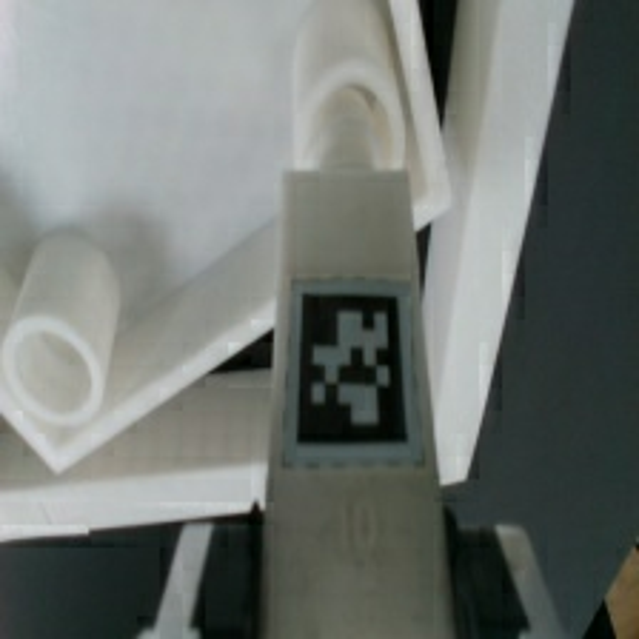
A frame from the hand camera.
What's the z-distance of the panel at column 172, row 429 from the camera? Answer: 7.8 inches.
What's the z-distance of the round boss at column 58, row 315 from the camera? Answer: 5.7 inches.
What's the z-distance of point column 175, row 164 from the camera? Answer: 6.1 inches.
What's the z-distance of point column 577, row 483 from the camera? Answer: 10.8 inches.
What's the z-distance of point column 617, row 517 from the camera? Answer: 11.7 inches.
What's the z-distance of point column 121, row 58 from the camera? Answer: 5.5 inches.
